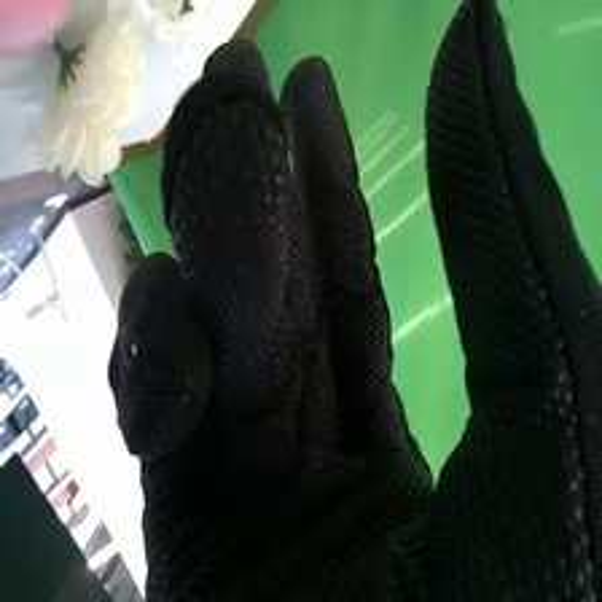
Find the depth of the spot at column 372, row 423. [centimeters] 9.9 cm
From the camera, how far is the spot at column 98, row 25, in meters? 0.167 m
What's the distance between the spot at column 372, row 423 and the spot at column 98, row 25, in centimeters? 18.7 cm
